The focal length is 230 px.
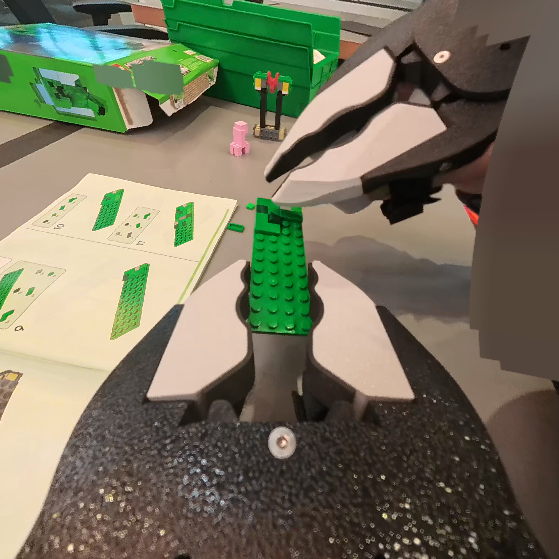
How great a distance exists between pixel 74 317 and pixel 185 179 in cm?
20.0

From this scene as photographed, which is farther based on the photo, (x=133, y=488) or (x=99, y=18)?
(x=99, y=18)

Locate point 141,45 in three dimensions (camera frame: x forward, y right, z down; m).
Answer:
(0.387, -0.228, -0.387)

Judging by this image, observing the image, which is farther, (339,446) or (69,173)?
(69,173)

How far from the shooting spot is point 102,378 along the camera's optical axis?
14.1 centimetres

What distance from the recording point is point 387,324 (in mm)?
85

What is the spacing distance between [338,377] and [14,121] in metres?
0.555

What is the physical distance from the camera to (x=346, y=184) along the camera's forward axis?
0.409 ft

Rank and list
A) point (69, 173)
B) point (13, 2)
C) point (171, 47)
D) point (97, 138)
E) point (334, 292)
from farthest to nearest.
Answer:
1. point (13, 2)
2. point (171, 47)
3. point (97, 138)
4. point (69, 173)
5. point (334, 292)

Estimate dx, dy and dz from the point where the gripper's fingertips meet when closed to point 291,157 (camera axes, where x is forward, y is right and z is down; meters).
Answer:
(0.006, 0.008, -0.070)

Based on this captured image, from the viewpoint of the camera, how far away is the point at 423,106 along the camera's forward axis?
113mm

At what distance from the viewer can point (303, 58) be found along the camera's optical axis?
38.5 cm

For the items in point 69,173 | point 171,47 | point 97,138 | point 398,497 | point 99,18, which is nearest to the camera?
point 398,497

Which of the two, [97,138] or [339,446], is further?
[97,138]

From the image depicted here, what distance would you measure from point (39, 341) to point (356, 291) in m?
0.202

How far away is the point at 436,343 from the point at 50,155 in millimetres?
477

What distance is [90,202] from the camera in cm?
24.7

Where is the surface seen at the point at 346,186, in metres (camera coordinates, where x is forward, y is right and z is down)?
(0.125, 0.036, -0.050)

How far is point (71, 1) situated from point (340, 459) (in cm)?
452.1

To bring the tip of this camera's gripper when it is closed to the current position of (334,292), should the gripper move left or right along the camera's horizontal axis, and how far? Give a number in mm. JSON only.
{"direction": "right", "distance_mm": 23}

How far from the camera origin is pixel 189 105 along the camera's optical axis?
1.472 ft

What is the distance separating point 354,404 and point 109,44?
570 millimetres

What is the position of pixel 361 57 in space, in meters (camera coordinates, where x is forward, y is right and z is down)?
(0.135, 0.047, -0.128)

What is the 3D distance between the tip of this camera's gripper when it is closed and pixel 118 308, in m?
0.128

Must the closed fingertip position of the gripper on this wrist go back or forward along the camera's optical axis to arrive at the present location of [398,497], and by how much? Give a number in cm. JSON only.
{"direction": "back", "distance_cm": 10.2}

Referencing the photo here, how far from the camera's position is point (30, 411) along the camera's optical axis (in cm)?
12.0

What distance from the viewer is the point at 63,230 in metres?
0.219
